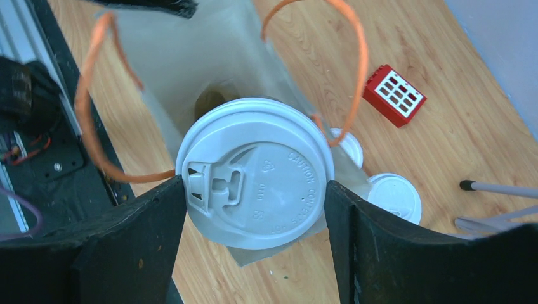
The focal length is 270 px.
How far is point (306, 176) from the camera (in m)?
0.14
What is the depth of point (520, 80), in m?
0.51
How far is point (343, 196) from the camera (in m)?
0.11
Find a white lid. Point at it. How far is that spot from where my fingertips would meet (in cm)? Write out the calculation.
Where the fingertips would meet: at (255, 183), depth: about 14.9 cm
White lid: at (254, 166), depth: about 13.7 cm
Forward = object depth - fingertip depth = 13.7 - 14.9 = -1.2 cm
Right of the fingertips: about 0.0 cm
Down from the fingertips: about -1.0 cm
Total distance = sqrt(forward^2 + right^2 + down^2) = sqrt((-1.2)^2 + 0.0^2 + (-1.0)^2) = 1.6 cm
